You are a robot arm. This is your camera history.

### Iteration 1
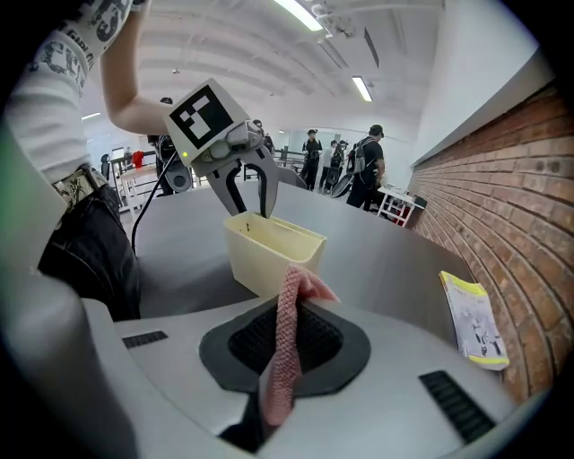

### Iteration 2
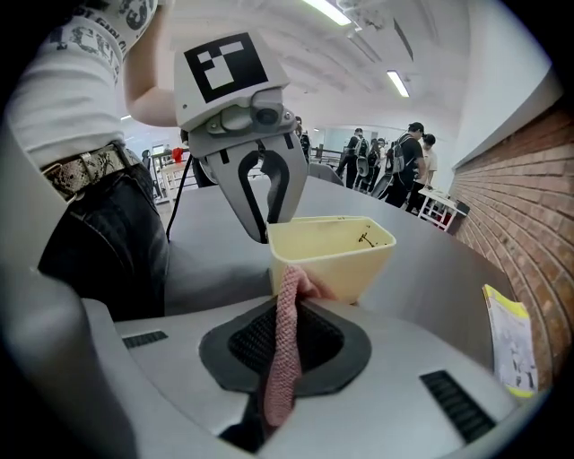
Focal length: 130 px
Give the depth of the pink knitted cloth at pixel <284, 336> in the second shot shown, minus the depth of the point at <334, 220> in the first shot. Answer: -40.1 centimetres
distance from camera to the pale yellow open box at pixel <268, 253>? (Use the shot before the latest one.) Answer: 14.7 centimetres
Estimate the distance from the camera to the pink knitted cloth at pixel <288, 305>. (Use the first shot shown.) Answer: 8.5 centimetres
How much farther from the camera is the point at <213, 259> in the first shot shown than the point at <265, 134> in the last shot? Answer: 13.5 centimetres
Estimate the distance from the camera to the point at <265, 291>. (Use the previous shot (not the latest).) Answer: 17.9 centimetres
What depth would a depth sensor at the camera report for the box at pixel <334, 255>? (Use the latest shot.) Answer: 11.5 centimetres
